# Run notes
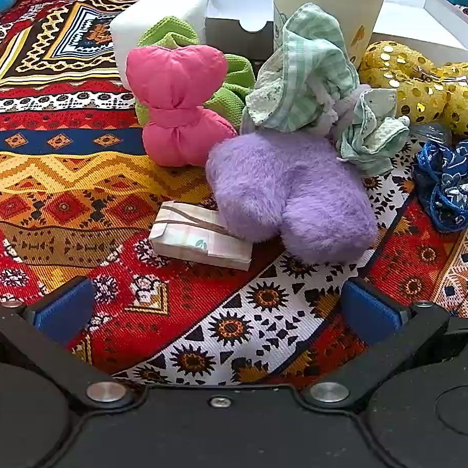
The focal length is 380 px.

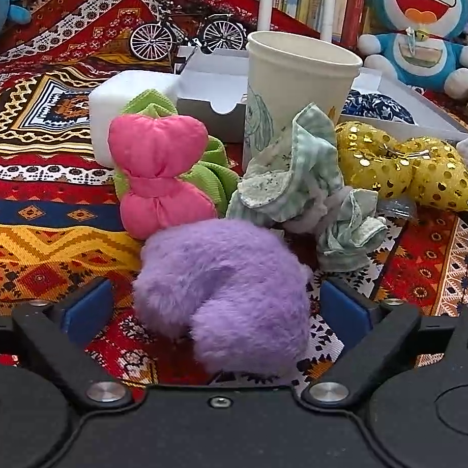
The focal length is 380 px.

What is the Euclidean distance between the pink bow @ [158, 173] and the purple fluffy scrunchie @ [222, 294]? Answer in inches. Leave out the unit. 2.4
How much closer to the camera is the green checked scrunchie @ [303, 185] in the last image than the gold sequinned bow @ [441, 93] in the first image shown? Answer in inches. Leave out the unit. 1.1
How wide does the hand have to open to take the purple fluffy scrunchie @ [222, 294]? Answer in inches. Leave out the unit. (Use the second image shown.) 2.7
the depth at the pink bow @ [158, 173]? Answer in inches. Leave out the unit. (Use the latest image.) 6.6
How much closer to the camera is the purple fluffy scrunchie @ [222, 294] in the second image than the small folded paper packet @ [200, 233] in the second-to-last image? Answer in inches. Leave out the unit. 0.8
